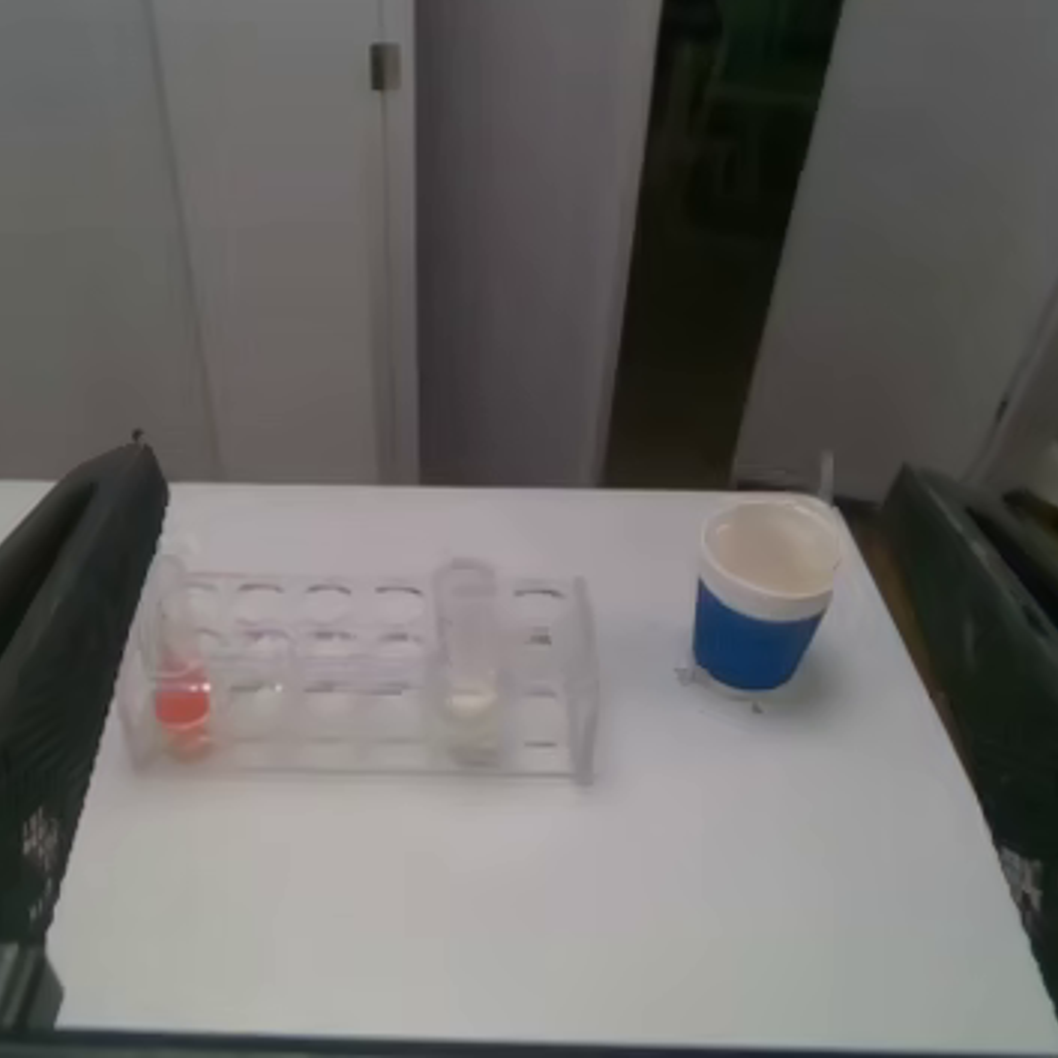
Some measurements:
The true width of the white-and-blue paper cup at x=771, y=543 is 6.2 centimeters.
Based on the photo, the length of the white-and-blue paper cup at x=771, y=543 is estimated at 10.4 centimeters.
